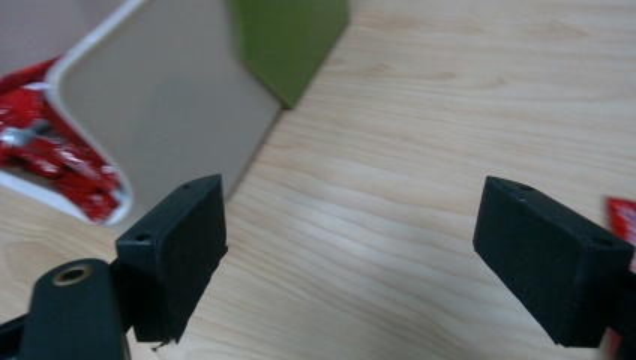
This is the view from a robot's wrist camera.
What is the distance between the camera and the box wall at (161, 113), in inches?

The camera is 5.5 inches from the box wall at (161, 113).

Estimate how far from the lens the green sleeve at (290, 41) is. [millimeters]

About 210 millimeters.

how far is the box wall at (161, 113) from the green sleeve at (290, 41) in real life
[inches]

The distance is about 4.2 inches.

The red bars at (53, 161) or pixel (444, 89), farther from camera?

Farther: pixel (444, 89)

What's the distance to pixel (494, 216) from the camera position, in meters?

About 0.092 meters.

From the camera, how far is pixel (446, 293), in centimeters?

Roughly 14.9 centimeters.

